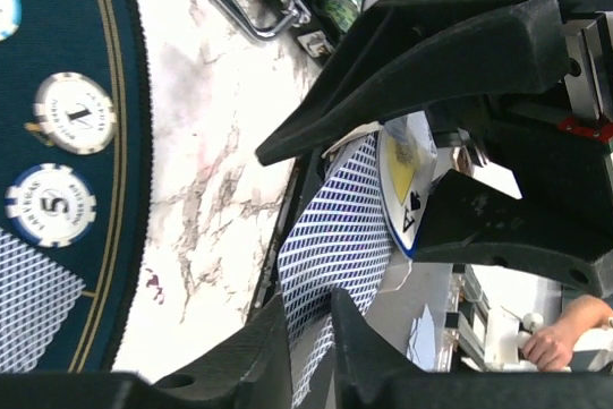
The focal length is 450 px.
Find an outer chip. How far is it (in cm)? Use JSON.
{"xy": [51, 201], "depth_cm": 21.0}
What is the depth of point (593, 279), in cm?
15.3
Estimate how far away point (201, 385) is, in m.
0.070
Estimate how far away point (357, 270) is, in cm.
16.1
